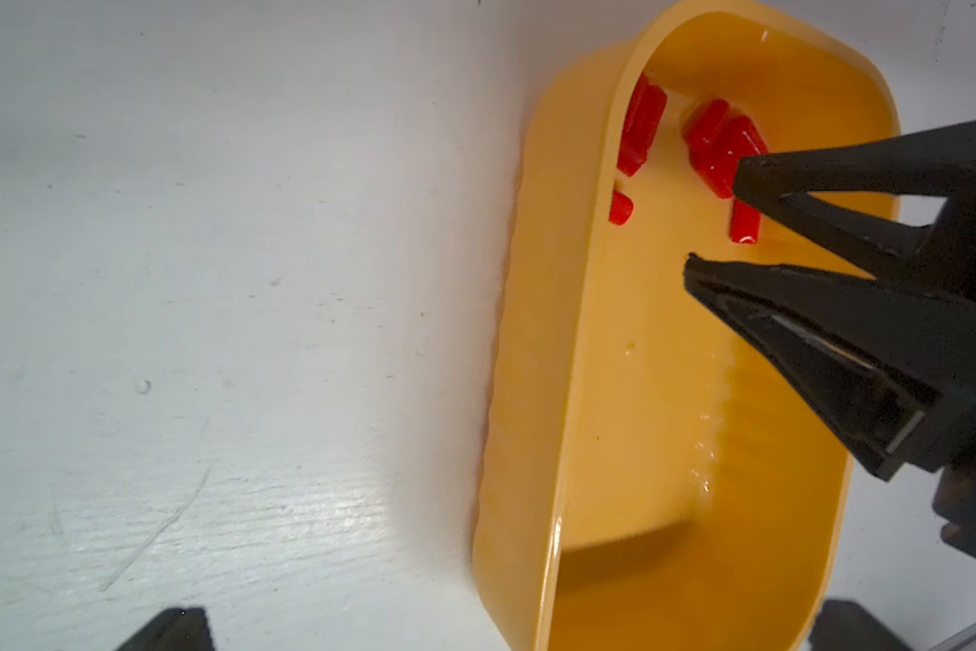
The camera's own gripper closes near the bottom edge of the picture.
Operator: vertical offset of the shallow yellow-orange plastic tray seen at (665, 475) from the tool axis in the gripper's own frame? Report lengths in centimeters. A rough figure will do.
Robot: 13 centimeters down
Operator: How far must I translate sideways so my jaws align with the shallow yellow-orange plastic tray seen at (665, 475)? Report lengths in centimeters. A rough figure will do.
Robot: 7 centimeters to the right
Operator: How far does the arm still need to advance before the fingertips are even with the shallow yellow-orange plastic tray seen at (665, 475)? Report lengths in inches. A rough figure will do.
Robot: About 7 inches
